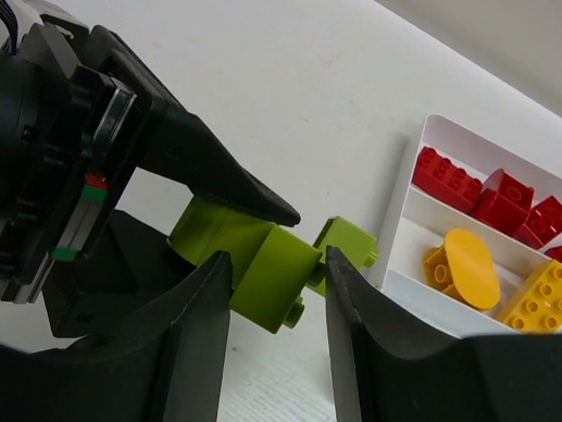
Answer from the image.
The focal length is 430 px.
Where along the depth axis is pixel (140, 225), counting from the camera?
196 mm, roughly.
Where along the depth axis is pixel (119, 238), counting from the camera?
178 mm, roughly.
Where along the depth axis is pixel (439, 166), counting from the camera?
367 mm, roughly.
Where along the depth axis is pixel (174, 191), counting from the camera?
309 mm, roughly.
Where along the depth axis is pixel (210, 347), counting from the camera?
108 mm, roughly.
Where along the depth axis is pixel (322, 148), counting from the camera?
376 mm, roughly.
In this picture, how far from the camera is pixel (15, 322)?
Approximately 236 mm.
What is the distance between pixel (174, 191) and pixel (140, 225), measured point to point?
About 116 mm.
